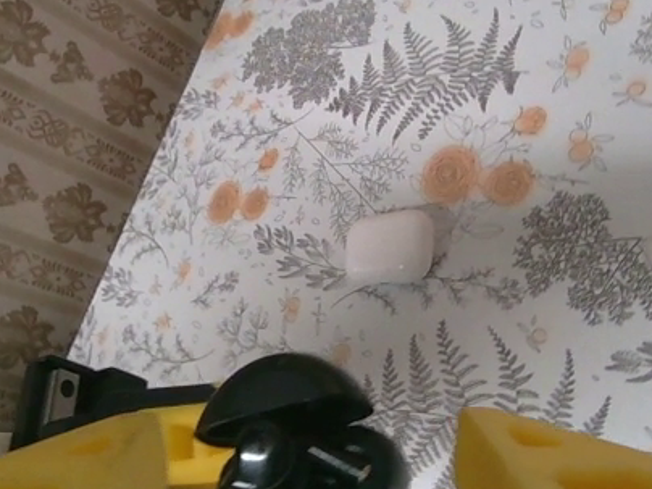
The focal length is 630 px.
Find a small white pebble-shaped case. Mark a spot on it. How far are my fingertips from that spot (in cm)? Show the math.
Where the fingertips would meet: at (309, 439), depth ≈ 9.3 cm
Small white pebble-shaped case: at (391, 247), depth ≈ 37.8 cm
Forward = object depth - fingertip depth = 37.8 - 9.3 = 28.5 cm
Right of the fingertips ≈ 5.2 cm
Down from the fingertips ≈ -0.7 cm
Total distance = √(forward² + right² + down²) = √(28.5² + 5.2² + (-0.7)²) = 29.0 cm
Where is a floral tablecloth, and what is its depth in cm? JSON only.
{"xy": [622, 54], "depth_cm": 34.5}
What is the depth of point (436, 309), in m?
0.36
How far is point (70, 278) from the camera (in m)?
0.69
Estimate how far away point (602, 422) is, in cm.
28.2
